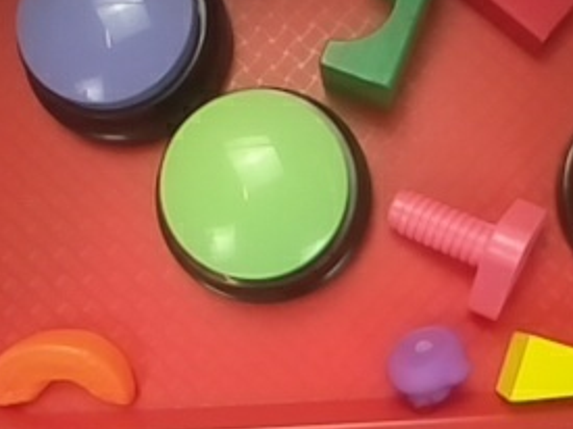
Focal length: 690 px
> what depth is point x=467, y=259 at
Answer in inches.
10.1
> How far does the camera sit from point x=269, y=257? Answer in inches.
10.0
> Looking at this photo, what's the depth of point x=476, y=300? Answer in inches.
10.2
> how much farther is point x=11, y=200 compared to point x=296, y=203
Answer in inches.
1.9
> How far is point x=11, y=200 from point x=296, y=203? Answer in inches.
5.1
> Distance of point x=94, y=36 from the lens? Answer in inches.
10.7
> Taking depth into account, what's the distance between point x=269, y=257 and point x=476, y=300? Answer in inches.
3.2
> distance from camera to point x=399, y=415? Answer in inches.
10.3
